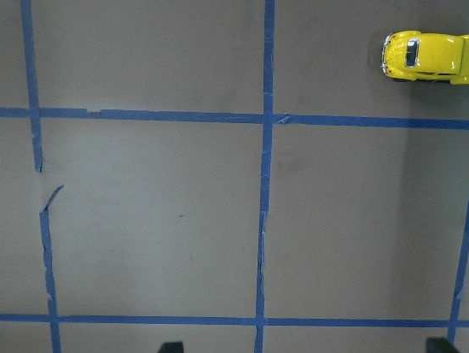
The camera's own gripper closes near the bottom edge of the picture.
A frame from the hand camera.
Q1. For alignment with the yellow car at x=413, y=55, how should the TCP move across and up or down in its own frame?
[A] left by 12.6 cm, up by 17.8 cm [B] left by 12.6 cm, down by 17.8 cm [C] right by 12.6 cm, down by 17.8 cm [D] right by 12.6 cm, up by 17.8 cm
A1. D

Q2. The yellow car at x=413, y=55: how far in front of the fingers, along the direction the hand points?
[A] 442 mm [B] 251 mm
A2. B

